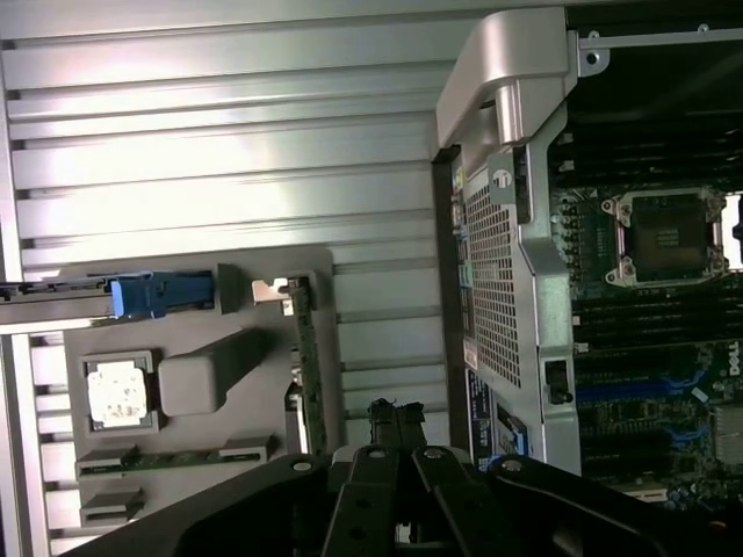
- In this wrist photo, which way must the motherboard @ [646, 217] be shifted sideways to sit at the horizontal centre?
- Left.
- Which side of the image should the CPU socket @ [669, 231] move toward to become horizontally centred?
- Left.
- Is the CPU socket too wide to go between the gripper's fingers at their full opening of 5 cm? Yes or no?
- Yes.
